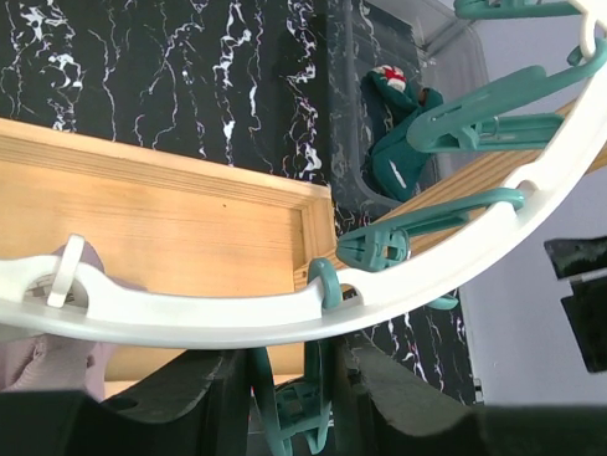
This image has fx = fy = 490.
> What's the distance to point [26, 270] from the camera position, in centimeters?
About 9.8 cm.
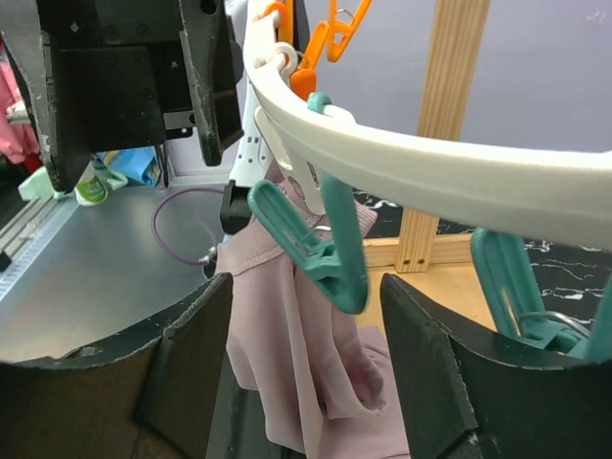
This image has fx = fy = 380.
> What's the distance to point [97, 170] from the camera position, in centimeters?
About 79.6 cm.
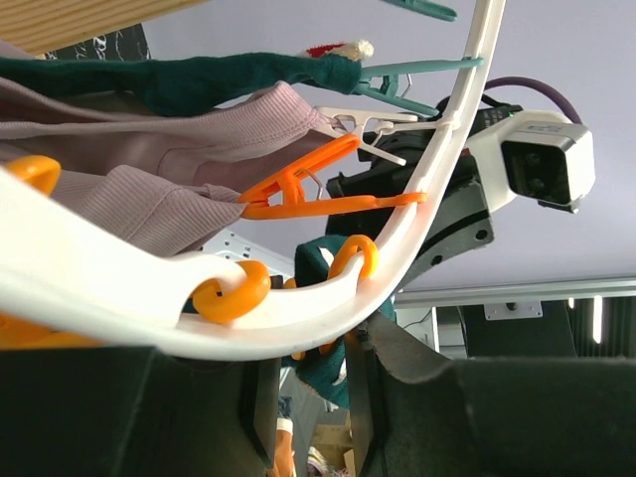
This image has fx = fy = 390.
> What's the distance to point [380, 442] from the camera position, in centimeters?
About 6.2 cm.
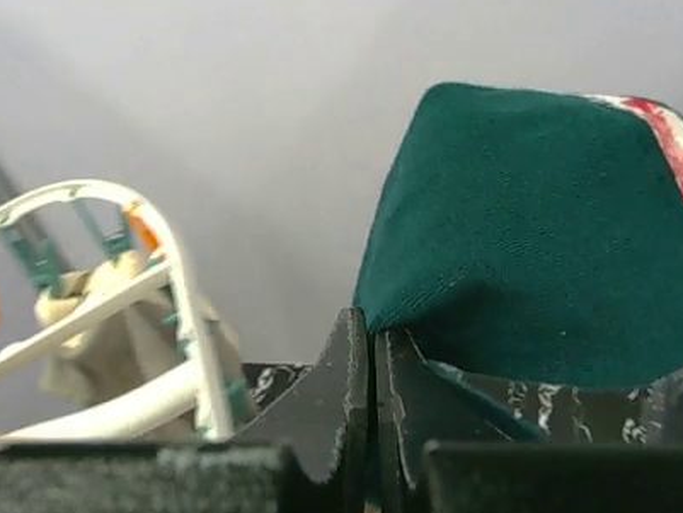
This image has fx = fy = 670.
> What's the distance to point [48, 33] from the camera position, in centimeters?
About 81.0 cm.
